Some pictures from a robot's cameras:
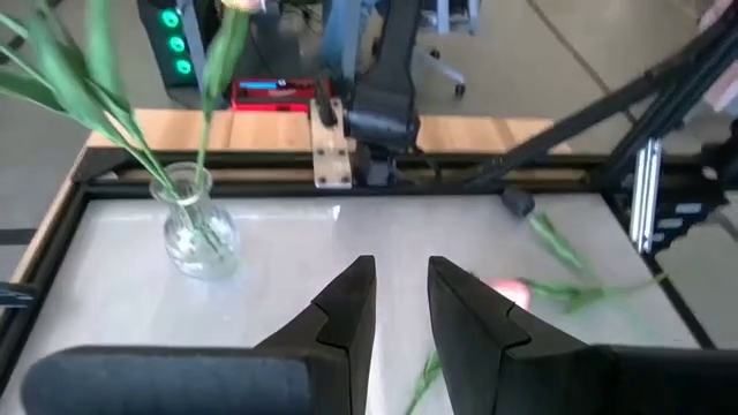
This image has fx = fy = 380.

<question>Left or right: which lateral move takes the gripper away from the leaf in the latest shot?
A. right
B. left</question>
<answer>A. right</answer>
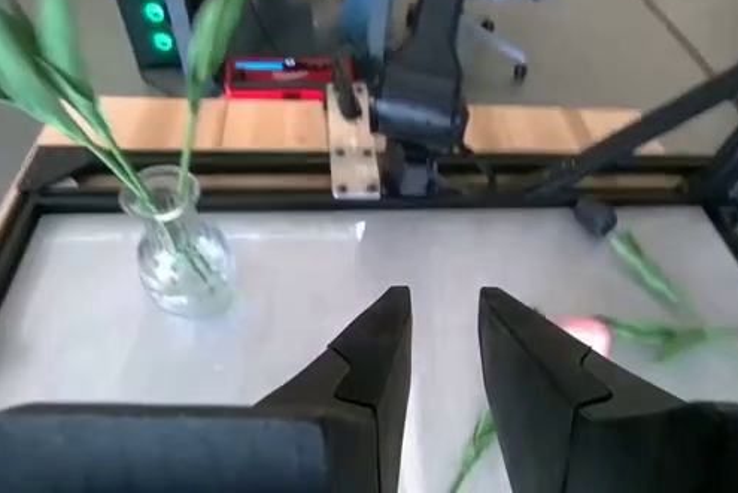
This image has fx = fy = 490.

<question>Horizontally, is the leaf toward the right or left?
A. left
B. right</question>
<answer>A. left</answer>
